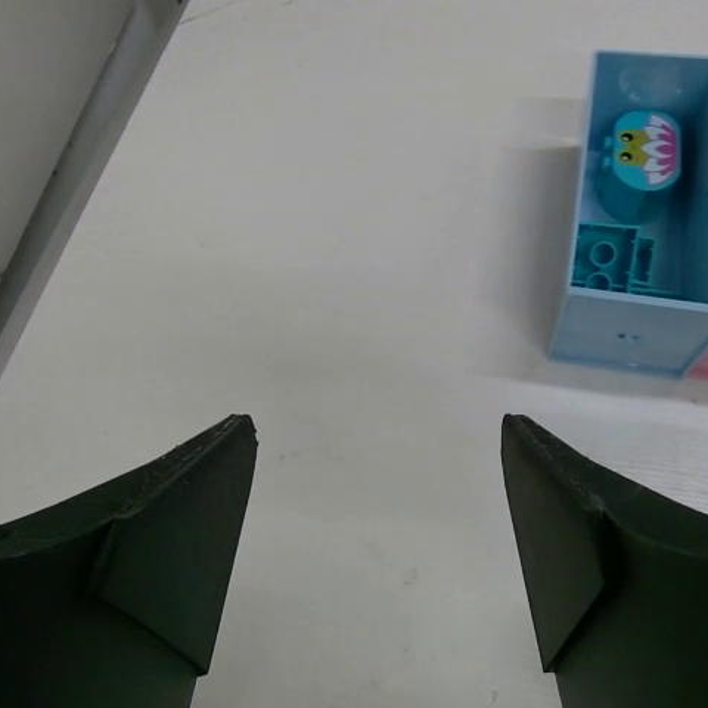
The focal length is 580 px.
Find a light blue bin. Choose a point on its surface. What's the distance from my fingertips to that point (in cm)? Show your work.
Where the fingertips would meet: at (373, 425), depth ≈ 14.9 cm
Light blue bin: at (646, 310), depth ≈ 26.1 cm
Ahead = object depth - fingertip depth = 26.1 - 14.9 = 11.2 cm
Right of the fingertips ≈ 12.0 cm
Down from the fingertips ≈ -4.0 cm
Straight-line distance = √(ahead² + right² + down²) = √(11.2² + 12.0² + (-4.0)²) = 16.9 cm
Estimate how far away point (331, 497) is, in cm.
31.1
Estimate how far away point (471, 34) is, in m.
0.450
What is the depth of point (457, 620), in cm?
27.9
